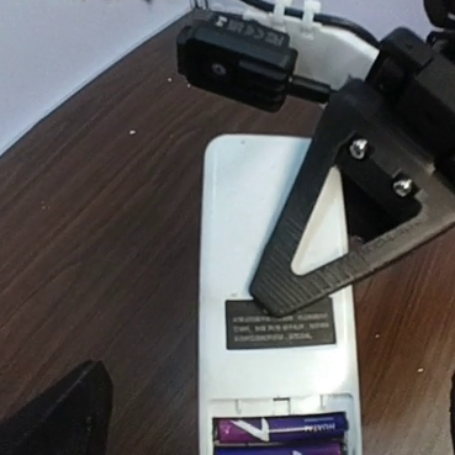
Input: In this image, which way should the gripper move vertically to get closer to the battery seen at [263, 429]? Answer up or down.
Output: down
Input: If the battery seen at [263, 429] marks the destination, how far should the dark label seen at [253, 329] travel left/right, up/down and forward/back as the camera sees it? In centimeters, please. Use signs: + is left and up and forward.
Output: (-0.3, -3.2, -1.2)
